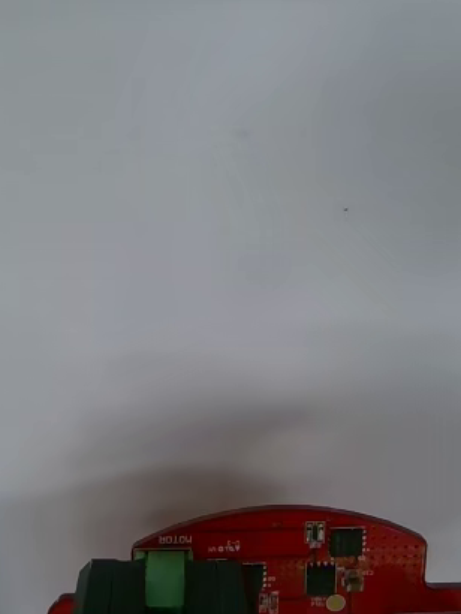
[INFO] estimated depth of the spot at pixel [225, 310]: 0.12 m.
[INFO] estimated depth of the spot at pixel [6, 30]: 0.09 m.
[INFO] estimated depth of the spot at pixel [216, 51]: 0.10 m.
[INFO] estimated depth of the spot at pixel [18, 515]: 0.13 m.
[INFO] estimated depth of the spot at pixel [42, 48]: 0.09 m.
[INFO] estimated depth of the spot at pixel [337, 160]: 0.11 m.
